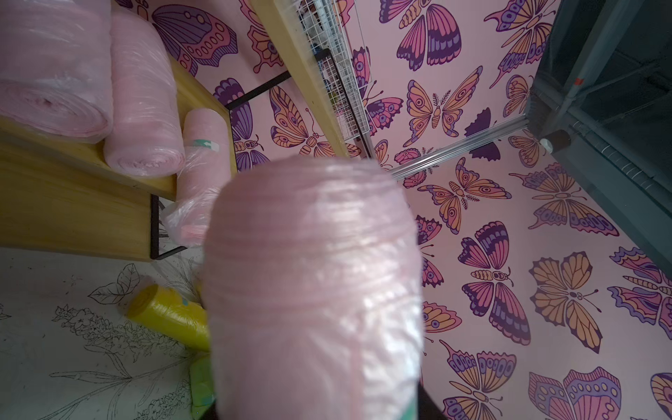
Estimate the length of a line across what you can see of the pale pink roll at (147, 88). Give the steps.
Physical size ≈ 13.8 cm
Edge pixels: (142, 176), (151, 26)
Size in the image = √((151 - 142)² + (176 - 26)²) = 150 px
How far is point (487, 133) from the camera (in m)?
0.891
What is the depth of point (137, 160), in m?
0.188
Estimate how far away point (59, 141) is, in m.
0.161
